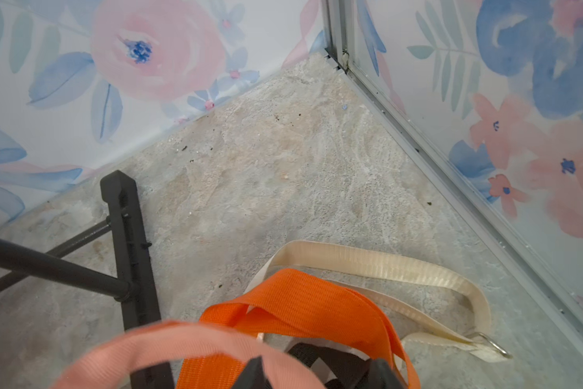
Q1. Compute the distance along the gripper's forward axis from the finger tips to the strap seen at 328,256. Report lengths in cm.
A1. In the gripper's forward direction, the gap from the tips to the strap seen at 328,256 measures 15.4cm.

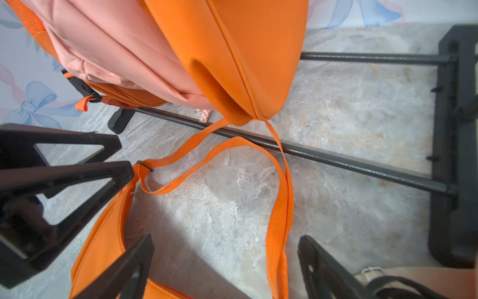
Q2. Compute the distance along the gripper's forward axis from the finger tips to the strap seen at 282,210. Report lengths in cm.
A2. In the gripper's forward direction, the gap from the tips to the strap seen at 282,210 measures 9.1cm.

